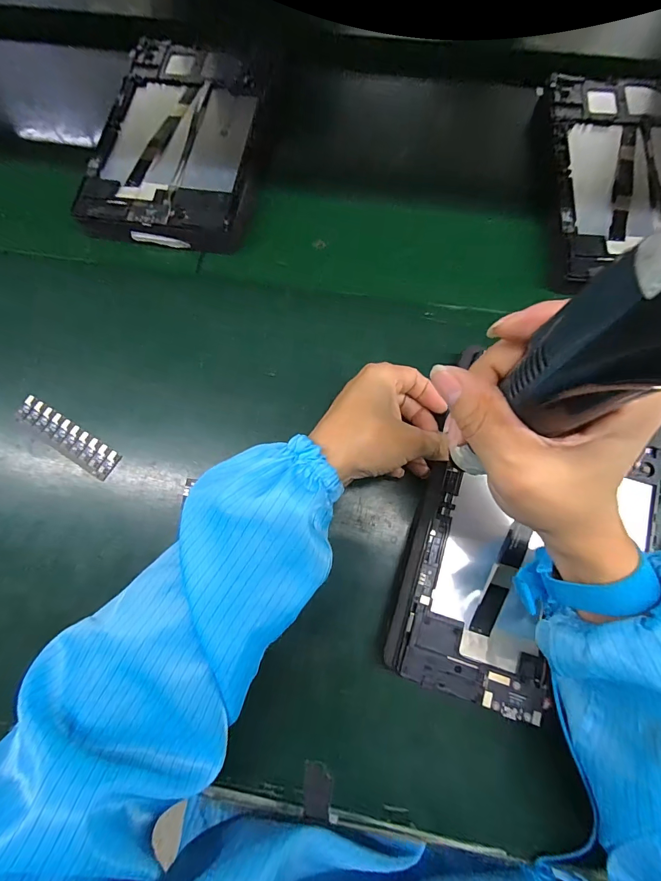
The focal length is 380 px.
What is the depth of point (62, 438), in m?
0.307
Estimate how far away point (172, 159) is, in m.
0.359
